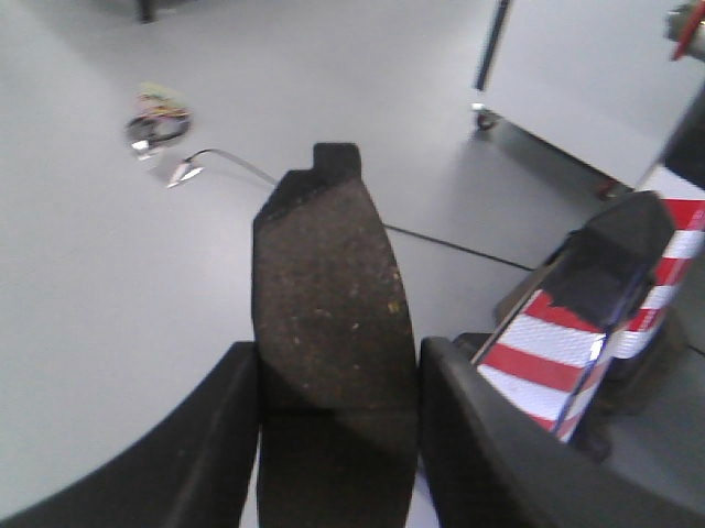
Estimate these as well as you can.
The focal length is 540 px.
**Question:** whether point x=320, y=62 is farther from the viewer than point x=100, y=347
(Y/N)
**Answer:** Y

**Question:** What is the distance between the camera and point x=566, y=114? Answer in m. Just the number.
**Answer:** 1.56

**Question:** How distant is point x=105, y=294 from point x=566, y=114? Answer in m. Just the number.
**Answer:** 1.34

**Question:** From the camera's point of view, is point x=105, y=294 or point x=245, y=138 farther away?
**Answer:** point x=245, y=138

